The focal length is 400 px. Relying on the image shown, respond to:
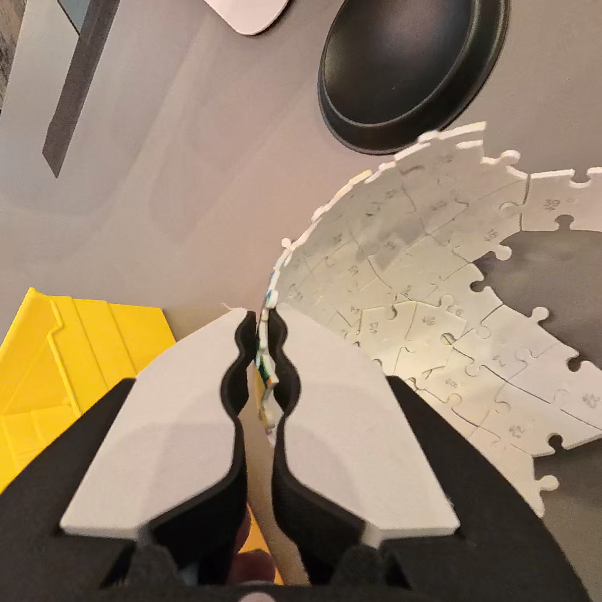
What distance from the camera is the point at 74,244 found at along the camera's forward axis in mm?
412

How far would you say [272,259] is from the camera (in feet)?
0.852

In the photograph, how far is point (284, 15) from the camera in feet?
0.834

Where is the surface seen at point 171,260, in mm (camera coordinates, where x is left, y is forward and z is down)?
(107, 319, -30)

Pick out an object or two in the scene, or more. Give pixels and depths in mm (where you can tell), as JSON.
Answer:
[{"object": "yellow bin", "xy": [62, 382]}, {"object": "black round bowl", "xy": [413, 40], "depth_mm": 198}, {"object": "half-built puzzle ball", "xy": [428, 304], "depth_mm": 191}]

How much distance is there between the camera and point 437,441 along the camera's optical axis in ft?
0.257

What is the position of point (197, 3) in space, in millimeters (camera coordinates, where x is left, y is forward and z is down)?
(76, 297, -204)

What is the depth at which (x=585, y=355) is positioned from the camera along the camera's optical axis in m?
0.170

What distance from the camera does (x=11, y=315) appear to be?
0.534 metres

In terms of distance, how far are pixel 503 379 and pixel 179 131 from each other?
0.275 metres

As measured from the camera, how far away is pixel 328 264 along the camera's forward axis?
17.0 cm

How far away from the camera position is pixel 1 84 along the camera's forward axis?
217.2 cm
